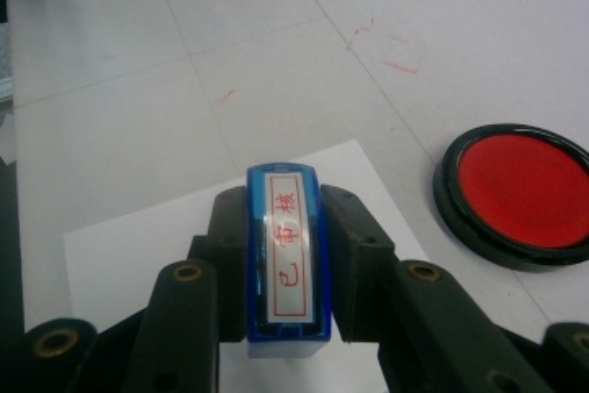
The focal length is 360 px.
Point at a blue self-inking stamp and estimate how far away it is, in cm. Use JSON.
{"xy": [288, 302], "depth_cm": 8.0}
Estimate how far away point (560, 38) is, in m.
0.209
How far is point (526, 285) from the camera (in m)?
0.145
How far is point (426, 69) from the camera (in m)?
0.203
